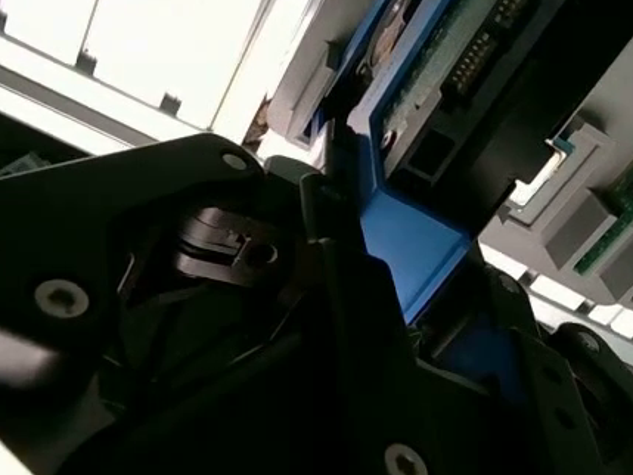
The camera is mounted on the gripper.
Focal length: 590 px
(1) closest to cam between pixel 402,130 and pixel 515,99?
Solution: pixel 515,99
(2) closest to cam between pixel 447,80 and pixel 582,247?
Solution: pixel 447,80
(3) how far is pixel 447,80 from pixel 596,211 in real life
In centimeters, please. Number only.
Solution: 17
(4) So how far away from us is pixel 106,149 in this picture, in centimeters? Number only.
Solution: 28
